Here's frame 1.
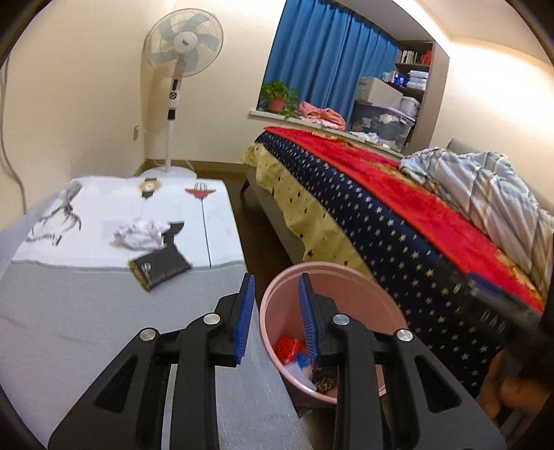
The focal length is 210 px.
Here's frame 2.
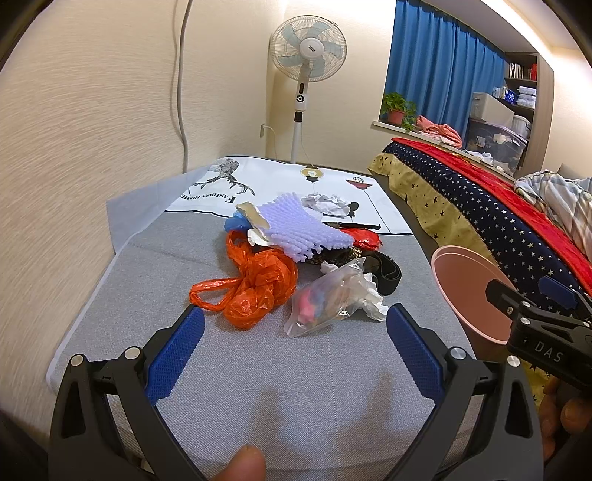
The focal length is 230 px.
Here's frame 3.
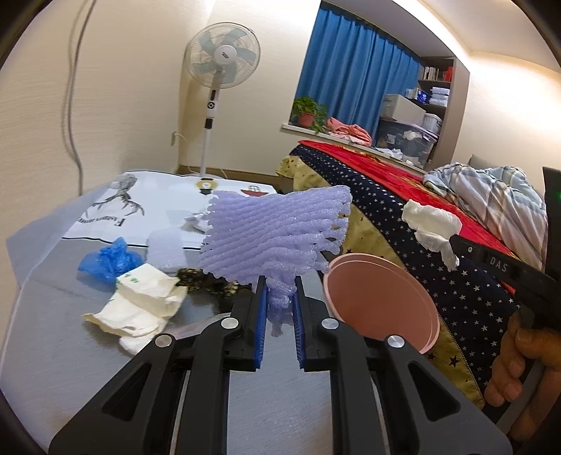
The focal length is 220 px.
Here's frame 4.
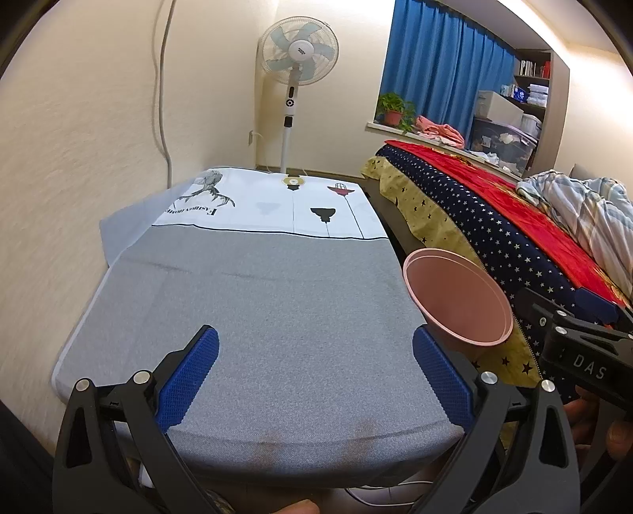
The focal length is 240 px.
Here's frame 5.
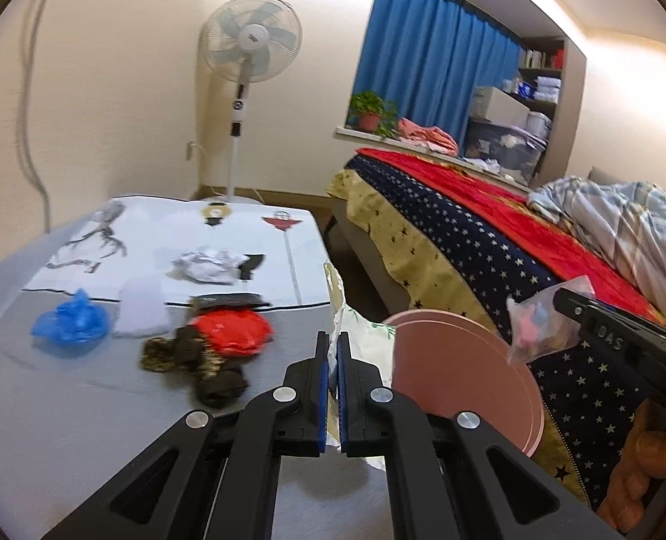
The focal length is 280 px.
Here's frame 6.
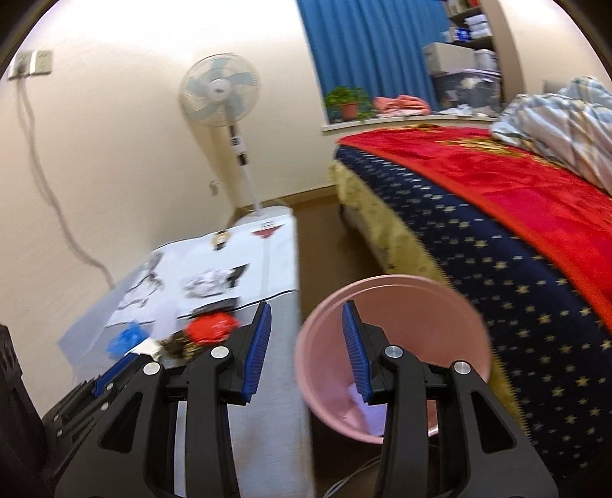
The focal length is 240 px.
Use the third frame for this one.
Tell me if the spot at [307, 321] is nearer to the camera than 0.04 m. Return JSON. {"answer": false}
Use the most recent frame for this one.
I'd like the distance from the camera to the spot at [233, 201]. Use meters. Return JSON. {"answer_m": 1.631}
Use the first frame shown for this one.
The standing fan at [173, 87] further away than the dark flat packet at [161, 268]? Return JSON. {"answer": true}
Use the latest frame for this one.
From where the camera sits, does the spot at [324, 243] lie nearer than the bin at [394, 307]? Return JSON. {"answer": false}
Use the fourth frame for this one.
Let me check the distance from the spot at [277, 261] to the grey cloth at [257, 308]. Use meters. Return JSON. {"answer_m": 0.099}
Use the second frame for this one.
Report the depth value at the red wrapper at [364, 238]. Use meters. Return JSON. {"answer_m": 0.321}
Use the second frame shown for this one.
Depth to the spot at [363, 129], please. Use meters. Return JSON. {"answer_m": 1.486}
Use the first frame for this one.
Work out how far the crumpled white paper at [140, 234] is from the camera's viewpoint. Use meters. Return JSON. {"answer_m": 0.292}
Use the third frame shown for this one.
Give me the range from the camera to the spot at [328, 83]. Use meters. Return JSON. {"answer_m": 1.944}
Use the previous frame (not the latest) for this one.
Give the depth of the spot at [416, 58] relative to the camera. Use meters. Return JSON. {"answer_m": 1.775}
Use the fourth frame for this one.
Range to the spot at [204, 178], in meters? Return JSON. {"answer_m": 0.609}
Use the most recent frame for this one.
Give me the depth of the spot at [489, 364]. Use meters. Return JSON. {"answer_m": 0.183}
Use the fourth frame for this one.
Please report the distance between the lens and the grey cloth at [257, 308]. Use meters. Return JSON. {"answer_m": 0.292}
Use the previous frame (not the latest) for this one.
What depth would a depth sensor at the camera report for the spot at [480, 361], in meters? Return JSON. {"answer_m": 0.366}
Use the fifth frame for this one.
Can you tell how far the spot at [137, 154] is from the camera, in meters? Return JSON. {"answer_m": 0.584}
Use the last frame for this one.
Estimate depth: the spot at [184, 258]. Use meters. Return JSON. {"answer_m": 0.571}
